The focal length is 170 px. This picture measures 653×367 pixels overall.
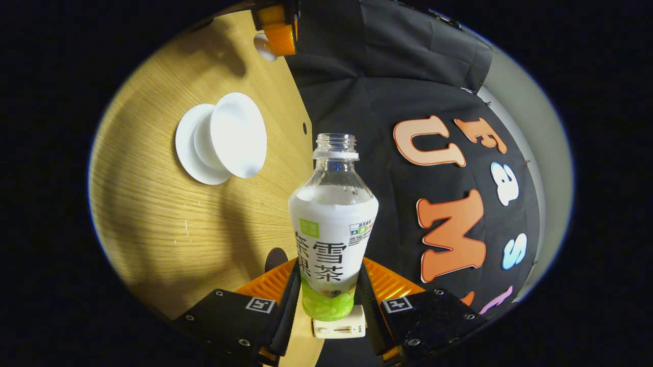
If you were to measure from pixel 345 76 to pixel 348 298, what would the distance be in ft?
3.191

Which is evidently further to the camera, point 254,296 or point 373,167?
point 373,167

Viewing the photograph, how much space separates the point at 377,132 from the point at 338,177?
631mm

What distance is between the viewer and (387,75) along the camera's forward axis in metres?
0.688

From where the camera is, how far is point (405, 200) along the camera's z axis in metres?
0.526

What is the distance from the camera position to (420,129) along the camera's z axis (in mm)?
596

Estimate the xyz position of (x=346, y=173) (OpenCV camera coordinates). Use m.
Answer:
(0.011, -0.010, 0.098)

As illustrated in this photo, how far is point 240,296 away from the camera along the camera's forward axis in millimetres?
64

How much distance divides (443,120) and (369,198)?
0.827 meters

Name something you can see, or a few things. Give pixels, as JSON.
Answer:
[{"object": "tipped water bottle", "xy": [333, 224]}]

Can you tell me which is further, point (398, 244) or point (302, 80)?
point (302, 80)

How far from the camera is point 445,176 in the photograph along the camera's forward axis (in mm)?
512

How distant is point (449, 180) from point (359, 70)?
2.505ft

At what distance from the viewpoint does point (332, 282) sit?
101mm

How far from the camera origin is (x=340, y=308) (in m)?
0.112

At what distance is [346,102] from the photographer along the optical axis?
709 millimetres

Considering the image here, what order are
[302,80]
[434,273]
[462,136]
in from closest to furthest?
[434,273] < [462,136] < [302,80]

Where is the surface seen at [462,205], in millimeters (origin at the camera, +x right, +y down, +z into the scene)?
(504, 75, 458)
